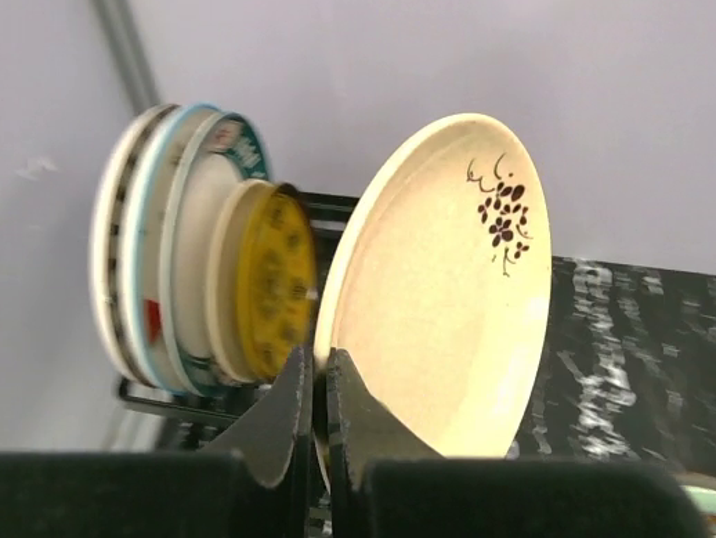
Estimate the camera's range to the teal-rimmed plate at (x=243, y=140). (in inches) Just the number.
16
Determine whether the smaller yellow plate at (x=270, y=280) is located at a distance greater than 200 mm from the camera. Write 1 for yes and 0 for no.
1
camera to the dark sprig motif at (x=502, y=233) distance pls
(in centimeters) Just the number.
22
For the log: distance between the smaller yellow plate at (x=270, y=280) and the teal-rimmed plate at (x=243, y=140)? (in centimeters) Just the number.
11
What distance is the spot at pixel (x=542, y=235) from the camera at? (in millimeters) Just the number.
235
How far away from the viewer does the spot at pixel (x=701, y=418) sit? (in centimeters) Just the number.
62
